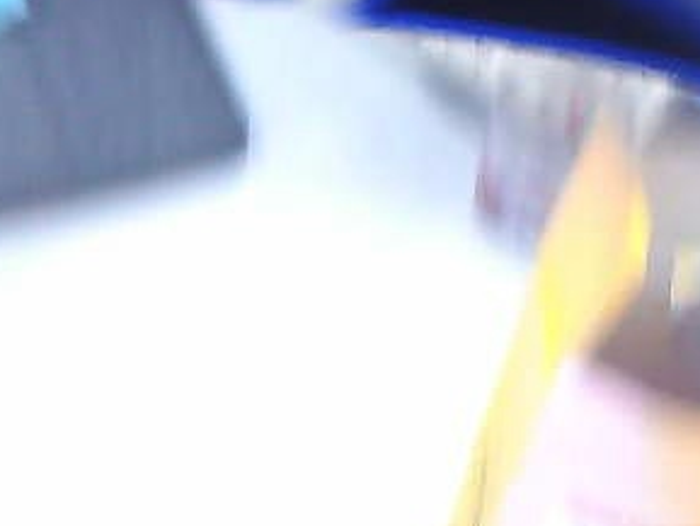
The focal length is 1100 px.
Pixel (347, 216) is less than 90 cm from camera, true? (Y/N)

Y

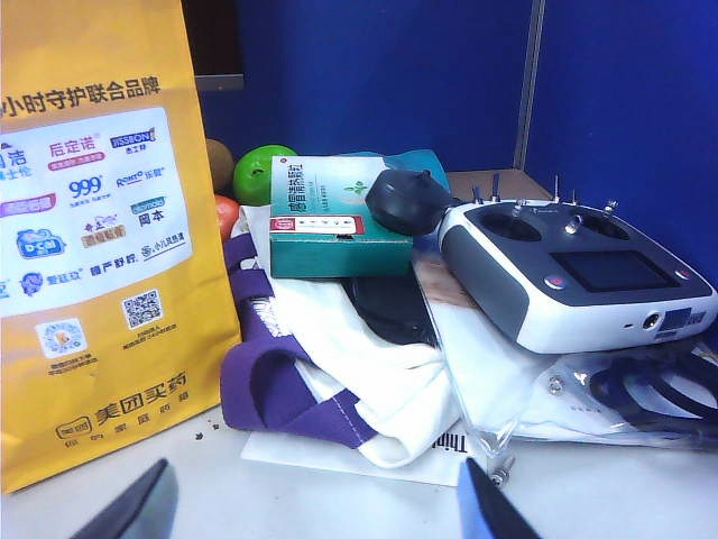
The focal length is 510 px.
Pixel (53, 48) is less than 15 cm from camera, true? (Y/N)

N

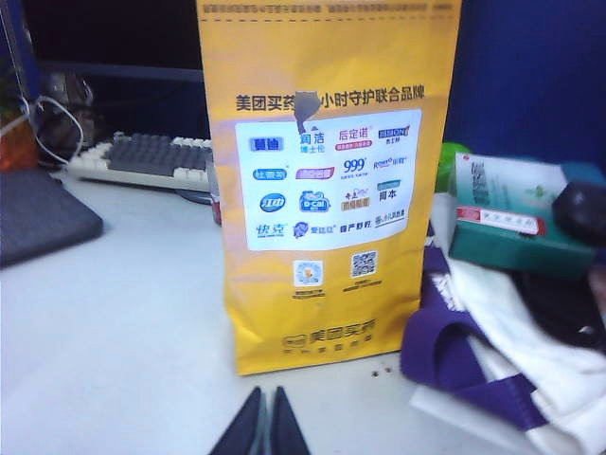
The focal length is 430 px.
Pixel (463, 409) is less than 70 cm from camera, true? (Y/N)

Y

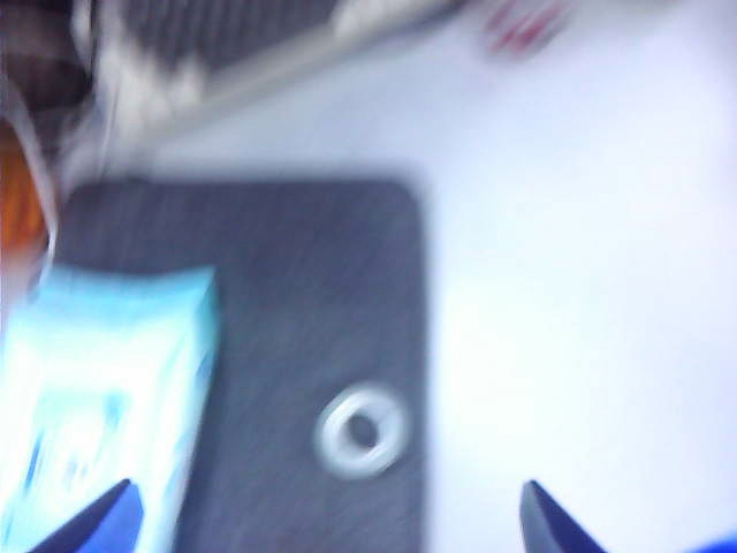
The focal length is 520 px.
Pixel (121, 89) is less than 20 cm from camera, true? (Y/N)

N

